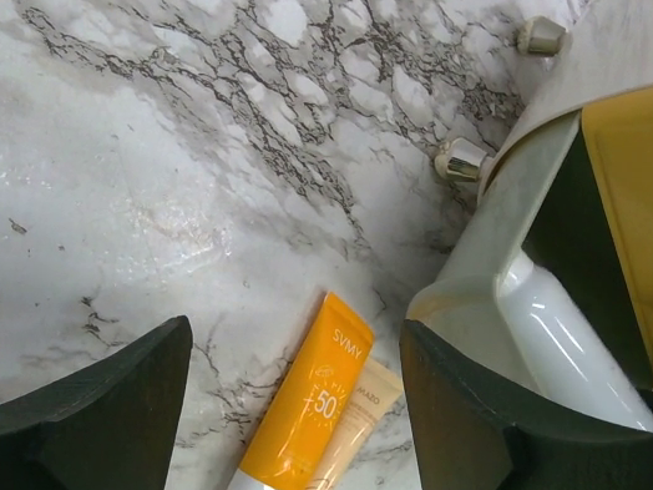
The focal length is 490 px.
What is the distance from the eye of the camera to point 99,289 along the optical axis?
0.568 feet

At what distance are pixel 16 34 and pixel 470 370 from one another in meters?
0.17

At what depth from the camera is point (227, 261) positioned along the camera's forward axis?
20.7 centimetres

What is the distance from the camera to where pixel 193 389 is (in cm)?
20.0

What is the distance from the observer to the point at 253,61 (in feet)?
0.69

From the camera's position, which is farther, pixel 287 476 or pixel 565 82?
pixel 565 82

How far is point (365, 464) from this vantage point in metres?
0.27

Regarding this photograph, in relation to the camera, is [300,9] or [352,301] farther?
[352,301]

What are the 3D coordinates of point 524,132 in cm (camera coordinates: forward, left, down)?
(23.5, -9.4, -5.3)

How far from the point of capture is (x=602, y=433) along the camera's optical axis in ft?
0.22

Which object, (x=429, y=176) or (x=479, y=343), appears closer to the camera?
(x=479, y=343)

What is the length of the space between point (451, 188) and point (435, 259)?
46 millimetres

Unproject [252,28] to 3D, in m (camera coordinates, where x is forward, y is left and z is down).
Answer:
(0.208, 0.031, -0.091)

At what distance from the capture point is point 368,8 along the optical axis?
251mm

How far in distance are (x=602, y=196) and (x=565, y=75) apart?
0.09 meters

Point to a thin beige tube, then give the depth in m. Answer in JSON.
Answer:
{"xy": [343, 455], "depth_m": 0.237}

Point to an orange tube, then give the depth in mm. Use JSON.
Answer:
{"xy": [300, 430], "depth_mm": 216}

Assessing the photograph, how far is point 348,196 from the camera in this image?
251mm

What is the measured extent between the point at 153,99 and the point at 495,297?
0.14 meters
